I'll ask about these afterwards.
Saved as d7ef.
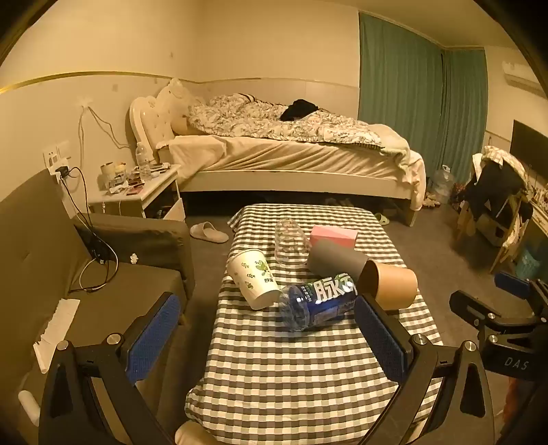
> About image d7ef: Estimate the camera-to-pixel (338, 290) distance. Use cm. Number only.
29
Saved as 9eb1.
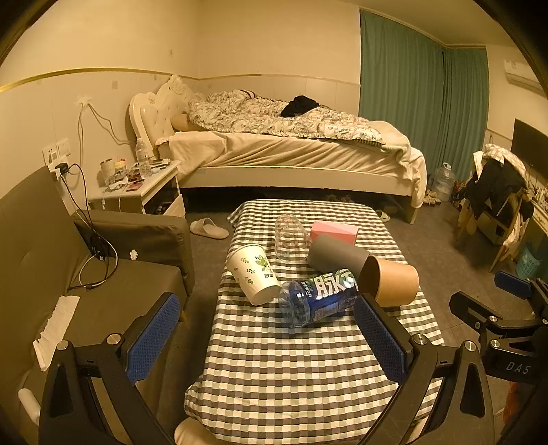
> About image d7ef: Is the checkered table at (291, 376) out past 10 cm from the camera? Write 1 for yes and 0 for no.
1
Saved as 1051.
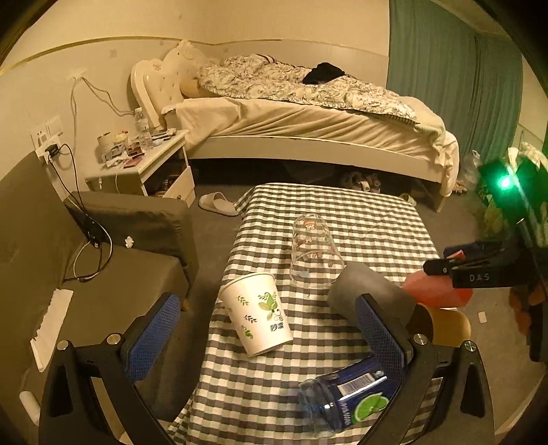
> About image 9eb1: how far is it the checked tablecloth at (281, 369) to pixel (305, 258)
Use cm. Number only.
23
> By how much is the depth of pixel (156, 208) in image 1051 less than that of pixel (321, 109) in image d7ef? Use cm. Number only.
151
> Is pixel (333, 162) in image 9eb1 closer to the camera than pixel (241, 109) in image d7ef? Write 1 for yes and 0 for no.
1
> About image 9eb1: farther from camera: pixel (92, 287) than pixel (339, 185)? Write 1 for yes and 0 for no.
0
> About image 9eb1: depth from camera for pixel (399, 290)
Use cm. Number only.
27
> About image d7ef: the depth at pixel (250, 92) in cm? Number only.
223
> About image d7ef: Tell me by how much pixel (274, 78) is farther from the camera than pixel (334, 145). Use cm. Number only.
92
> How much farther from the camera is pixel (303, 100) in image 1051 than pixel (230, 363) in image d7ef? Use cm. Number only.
74
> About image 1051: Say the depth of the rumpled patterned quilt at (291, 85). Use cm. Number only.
112
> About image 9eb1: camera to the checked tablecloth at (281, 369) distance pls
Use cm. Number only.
24
